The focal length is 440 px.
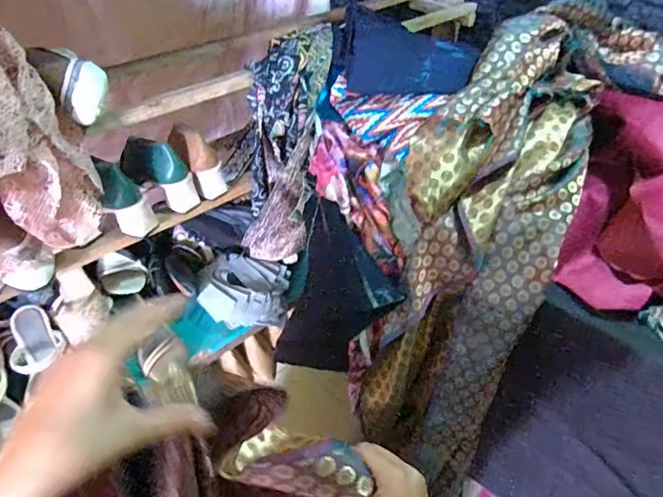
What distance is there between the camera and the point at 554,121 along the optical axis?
68.2 centimetres

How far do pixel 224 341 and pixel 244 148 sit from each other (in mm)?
415

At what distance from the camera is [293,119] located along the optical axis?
70.2cm

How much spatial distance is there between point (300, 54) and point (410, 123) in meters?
0.25

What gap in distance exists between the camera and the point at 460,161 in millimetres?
627

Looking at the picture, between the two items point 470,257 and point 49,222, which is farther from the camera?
point 470,257

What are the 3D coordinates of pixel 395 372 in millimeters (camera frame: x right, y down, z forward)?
(108, 213, 772)

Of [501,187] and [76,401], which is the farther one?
[501,187]

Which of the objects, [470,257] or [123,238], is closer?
[470,257]

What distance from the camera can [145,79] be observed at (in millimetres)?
836

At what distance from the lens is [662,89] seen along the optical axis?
2.408 feet

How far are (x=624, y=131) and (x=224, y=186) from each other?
0.65 metres

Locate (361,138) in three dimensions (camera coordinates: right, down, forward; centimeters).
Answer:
(4.4, -16.7, 65.8)

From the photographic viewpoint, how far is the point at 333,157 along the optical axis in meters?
0.68

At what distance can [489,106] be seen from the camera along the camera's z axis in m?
0.62

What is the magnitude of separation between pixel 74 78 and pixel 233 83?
257 millimetres

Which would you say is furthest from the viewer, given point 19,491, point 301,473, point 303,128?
point 303,128

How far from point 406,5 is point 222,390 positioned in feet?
3.75

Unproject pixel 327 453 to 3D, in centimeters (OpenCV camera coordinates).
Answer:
(-0.5, 17.7, 39.0)

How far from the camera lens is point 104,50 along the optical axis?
992 millimetres

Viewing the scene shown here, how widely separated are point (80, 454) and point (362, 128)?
20.99 inches

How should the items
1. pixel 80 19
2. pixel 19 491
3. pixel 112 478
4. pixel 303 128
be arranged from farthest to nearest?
1. pixel 80 19
2. pixel 303 128
3. pixel 112 478
4. pixel 19 491

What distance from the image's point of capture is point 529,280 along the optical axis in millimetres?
648
